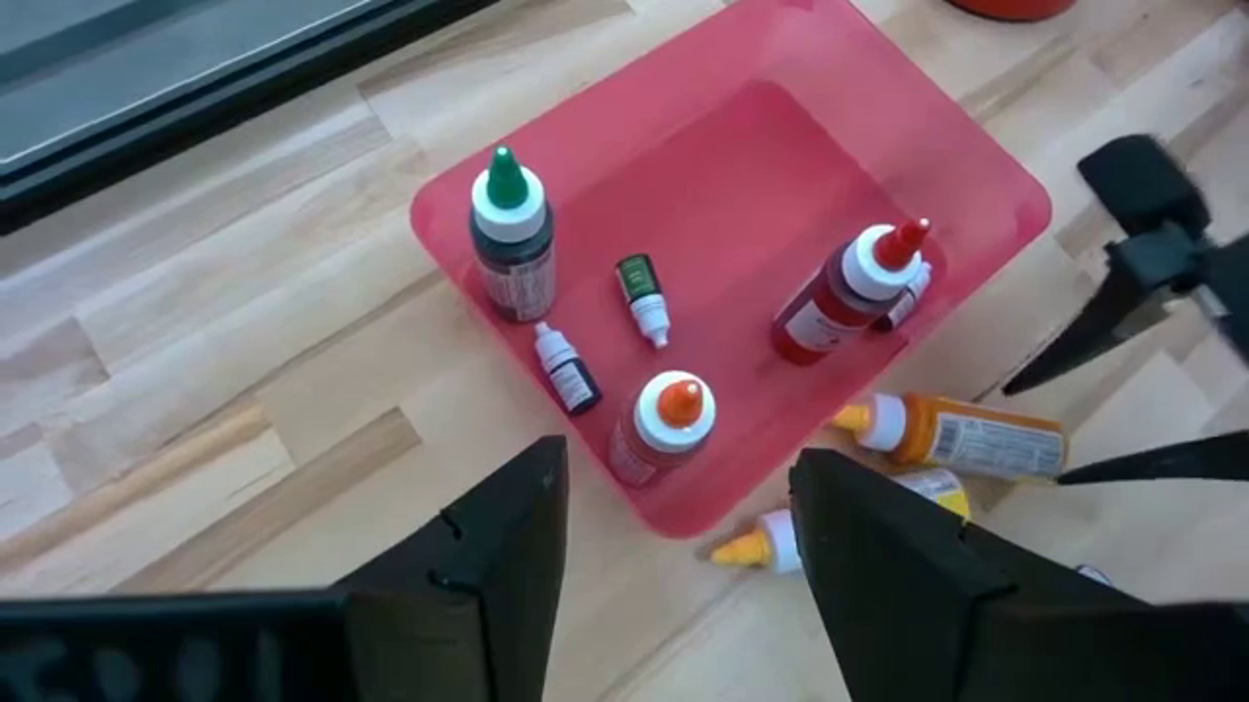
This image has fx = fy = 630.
Q: Does the red-capped bottle seen at [842, 303] fit in 1 centimeter of space side to side? Yes or no?
A: no
Q: How do the green-capped bottle seen at [512, 233] and the tray compare, which is closer to the camera?
A: Going with the green-capped bottle.
Q: What's nearer the camera in this picture, the orange-capped bottle seen at [664, 422] or the red-capped bottle seen at [842, 303]?
A: The orange-capped bottle, I think.
Q: distance the orange-capped bottle seen at [664, 422] and the red-capped bottle seen at [842, 303]
Answer in cm.
A: Best guess: 10 centimeters.
